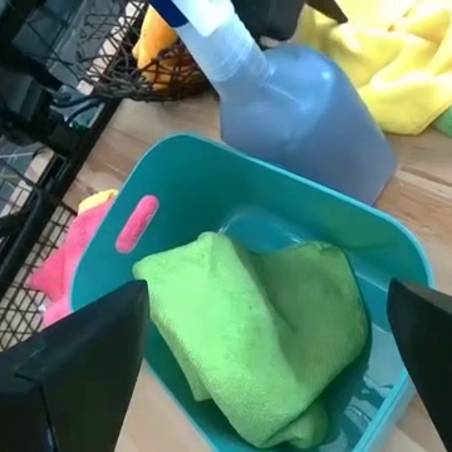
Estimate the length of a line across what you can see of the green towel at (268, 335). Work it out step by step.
Physical size ≈ 14.6 cm
Endpoints: (183, 371), (360, 297)
Size in pixels = √((360 − 183)² + (371 − 297)²) = 192 px
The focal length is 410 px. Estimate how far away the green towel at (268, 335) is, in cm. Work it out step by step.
Depth = focal length × physical size ÷ size in pixels = 410 × 14.6 ÷ 192 = 31.2 cm
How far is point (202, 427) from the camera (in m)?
0.283
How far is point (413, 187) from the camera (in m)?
0.338
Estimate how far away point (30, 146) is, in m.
0.819
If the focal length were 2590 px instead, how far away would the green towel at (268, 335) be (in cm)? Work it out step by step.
Depth = focal length × physical size ÷ size in pixels = 2590 × 14.6 ÷ 192 = 196.9 cm
